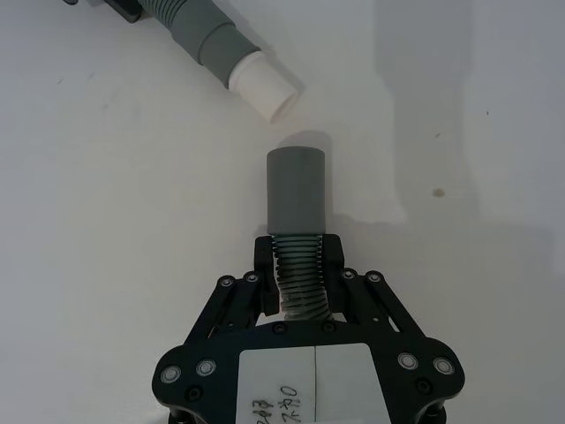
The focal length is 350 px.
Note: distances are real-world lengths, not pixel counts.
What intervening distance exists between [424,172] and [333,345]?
0.348 ft

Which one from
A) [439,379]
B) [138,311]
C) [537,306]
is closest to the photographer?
[439,379]

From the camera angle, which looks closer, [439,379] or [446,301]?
[439,379]

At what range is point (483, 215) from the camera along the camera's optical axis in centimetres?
17.0

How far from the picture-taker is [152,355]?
0.632 feet

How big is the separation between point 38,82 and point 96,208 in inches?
3.42

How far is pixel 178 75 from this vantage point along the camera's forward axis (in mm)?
195

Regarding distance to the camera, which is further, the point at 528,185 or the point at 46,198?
the point at 46,198

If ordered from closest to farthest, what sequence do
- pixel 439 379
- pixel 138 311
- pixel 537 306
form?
1. pixel 439 379
2. pixel 537 306
3. pixel 138 311

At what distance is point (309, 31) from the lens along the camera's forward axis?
185 mm

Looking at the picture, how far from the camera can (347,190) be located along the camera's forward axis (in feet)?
0.589

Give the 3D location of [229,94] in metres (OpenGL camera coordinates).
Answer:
(-0.030, 0.064, -0.189)

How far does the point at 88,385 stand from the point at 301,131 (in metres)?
0.188

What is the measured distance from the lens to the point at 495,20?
6.78 inches

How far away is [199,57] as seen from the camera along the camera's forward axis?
178 mm

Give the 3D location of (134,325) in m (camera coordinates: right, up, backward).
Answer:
(-0.085, -0.064, -0.195)

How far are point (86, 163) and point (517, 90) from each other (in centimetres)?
23.6

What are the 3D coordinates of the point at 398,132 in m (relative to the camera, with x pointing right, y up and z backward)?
(0.058, 0.041, -0.177)

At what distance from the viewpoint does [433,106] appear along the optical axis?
0.175m

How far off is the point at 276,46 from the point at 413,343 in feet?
0.522

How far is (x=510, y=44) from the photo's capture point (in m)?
0.171

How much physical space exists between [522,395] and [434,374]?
0.335 ft
